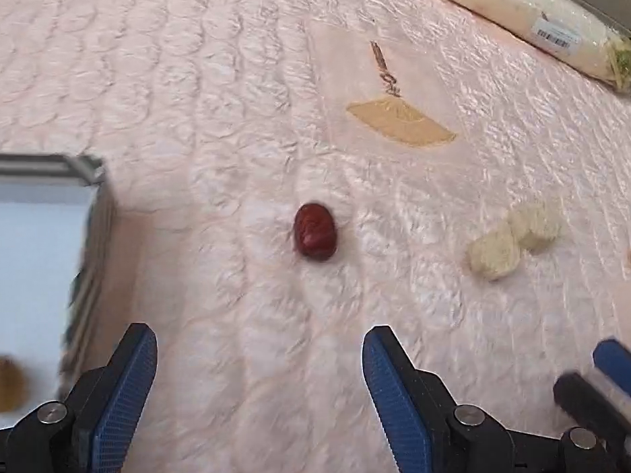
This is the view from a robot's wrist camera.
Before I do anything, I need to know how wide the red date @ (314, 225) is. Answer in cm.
My estimate is 2.0 cm.

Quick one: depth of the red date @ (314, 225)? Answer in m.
About 0.180 m from the camera.

